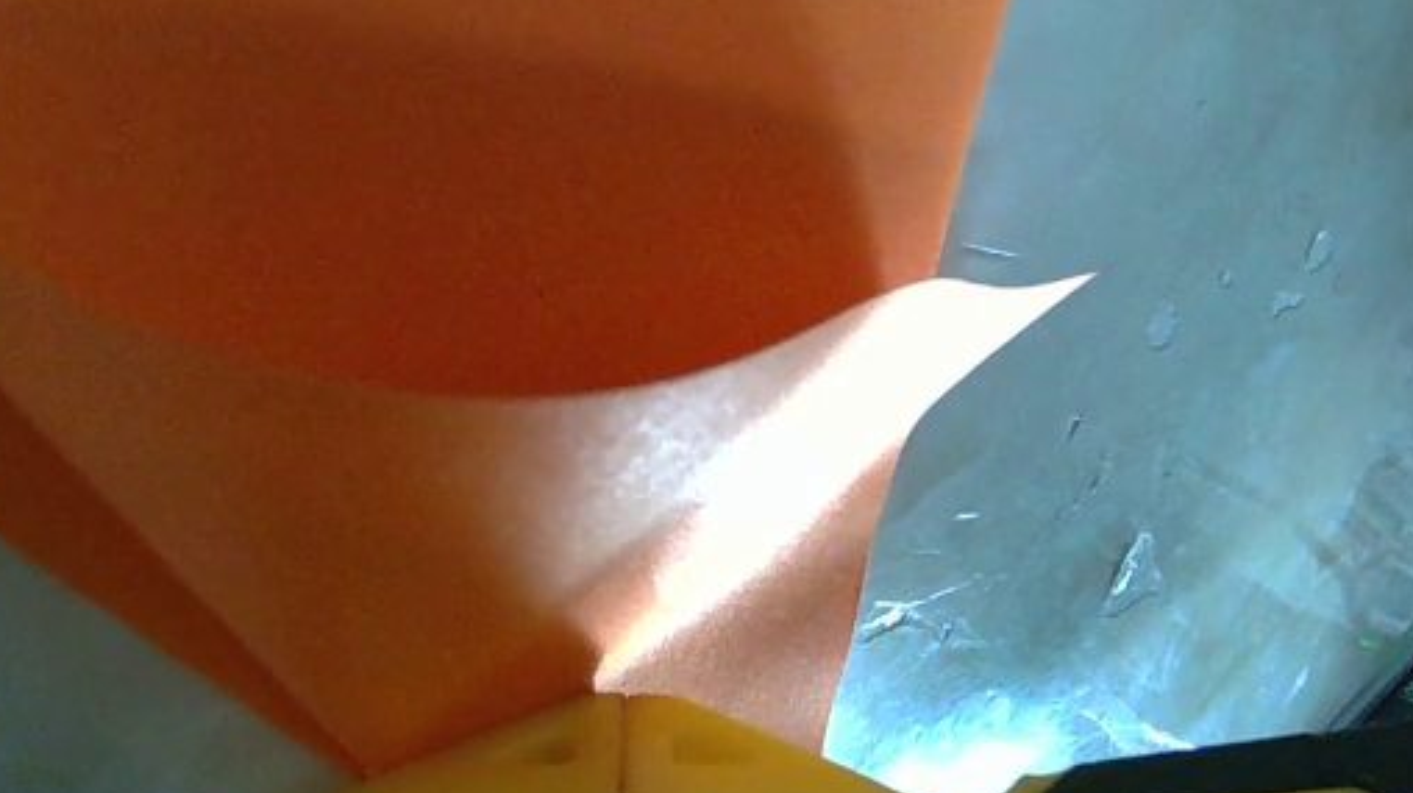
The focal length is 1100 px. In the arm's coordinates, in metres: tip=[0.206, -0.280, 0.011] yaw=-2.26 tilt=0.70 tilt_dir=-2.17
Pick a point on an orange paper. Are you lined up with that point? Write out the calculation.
Orange paper: pixel (407, 90)
Going straight down, the gripper lands at: (617, 749)
Error right in the picture ≈ -0.016 m
Error up in the picture ≈ 0.057 m
Picture right, in the arm's axes = (cos(yaw), sin(yaw)) = (cos(-2.26), sin(-2.26)) = (-0.636, -0.772)
Picture up, in the arm's axes = (-sin(yaw), cos(yaw)) = (0.772, -0.636)
Move = error right × picture right + error up × picture up = -0.016 × (-0.636, -0.772) + 0.057 × (0.772, -0.636) = (0.054, -0.024) m
New position = tip + move = (0.206, -0.280) + (0.054, -0.024) = (0.260, -0.304) m
Length of the move = √(0.054² + (-0.024)²) = 0.059 m
Lined up (within 0.02 m)? 0.059 ≥ 0.02, so no
